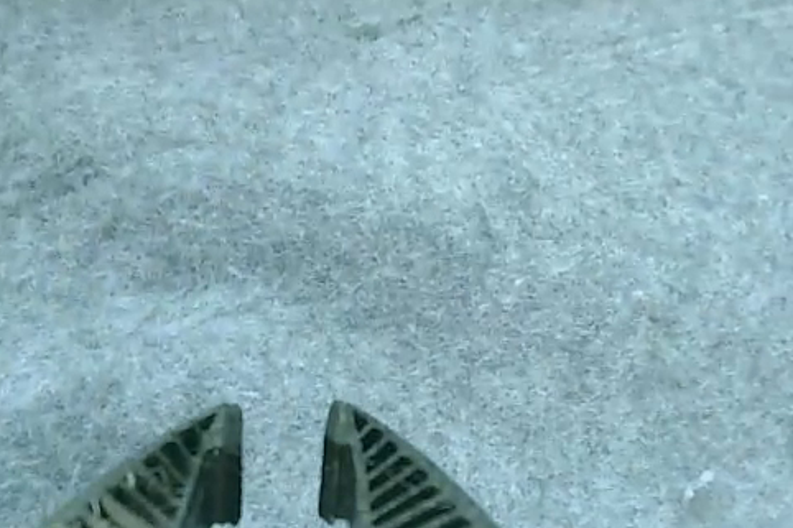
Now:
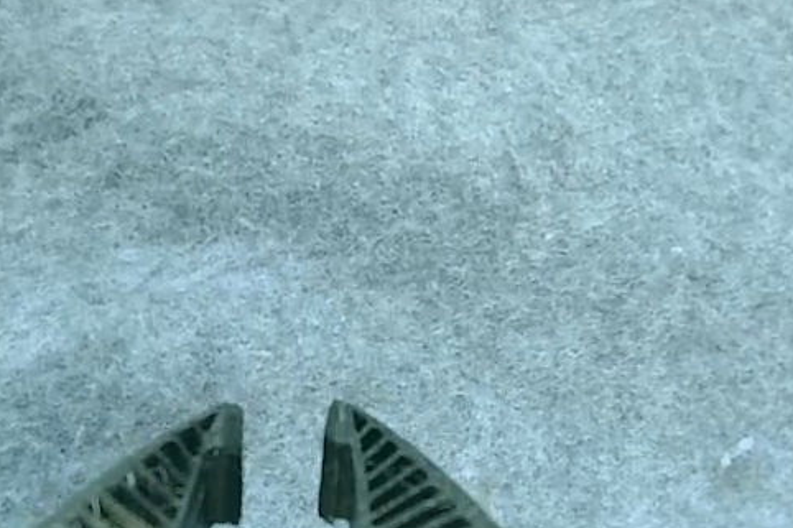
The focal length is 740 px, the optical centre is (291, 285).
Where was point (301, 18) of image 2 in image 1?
[285, 82]
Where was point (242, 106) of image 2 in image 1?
[230, 162]
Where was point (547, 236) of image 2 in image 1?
[516, 281]
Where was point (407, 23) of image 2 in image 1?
[383, 86]
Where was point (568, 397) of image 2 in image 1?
[539, 433]
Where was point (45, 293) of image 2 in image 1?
[45, 339]
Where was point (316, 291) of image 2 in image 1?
[301, 335]
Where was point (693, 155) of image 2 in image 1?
[651, 205]
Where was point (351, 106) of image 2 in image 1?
[332, 162]
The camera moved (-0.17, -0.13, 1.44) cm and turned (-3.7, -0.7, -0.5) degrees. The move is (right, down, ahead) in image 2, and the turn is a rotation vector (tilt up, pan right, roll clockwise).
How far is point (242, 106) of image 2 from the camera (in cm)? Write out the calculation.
Match in image 1: (230, 162)
Lens distortion: small
Without the rotation = (230, 162) rotated by (3.7, 0.7, 0.5) degrees = (240, 112)
Parallax in y = 112 - 106 = 6 px, too small to triangulate
Depth ≈ 23.5 cm
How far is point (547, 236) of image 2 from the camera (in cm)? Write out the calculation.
Match in image 1: (516, 281)
Lens distortion: small
Without the rotation = (516, 281) rotated by (3.7, 0.7, 0.5) degrees = (527, 235)
Parallax in x = 527 - 547 = -20 px
Pixels from centre = 527 - 291 = 236 px
Depth = (focal length · move right - pixels from centre · move ahead) / parallax = (740 · (-0.17) - 236 · 1.44) / (-20) = (-125.8 - 339.84) / (-20) = -465.64 / (-20) = 23.3 cm
